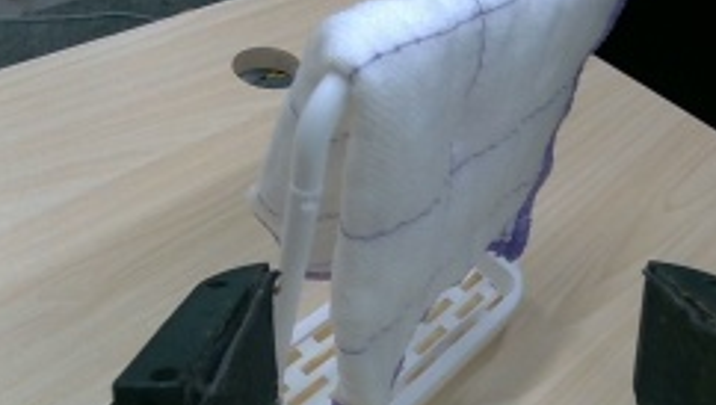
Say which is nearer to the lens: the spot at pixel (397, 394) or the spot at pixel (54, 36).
The spot at pixel (397, 394)
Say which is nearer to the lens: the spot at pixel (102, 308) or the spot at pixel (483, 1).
The spot at pixel (483, 1)
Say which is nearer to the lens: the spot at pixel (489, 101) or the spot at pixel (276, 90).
The spot at pixel (489, 101)
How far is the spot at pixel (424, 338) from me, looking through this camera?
12.0 in
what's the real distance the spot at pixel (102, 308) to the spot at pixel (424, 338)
5.9 in
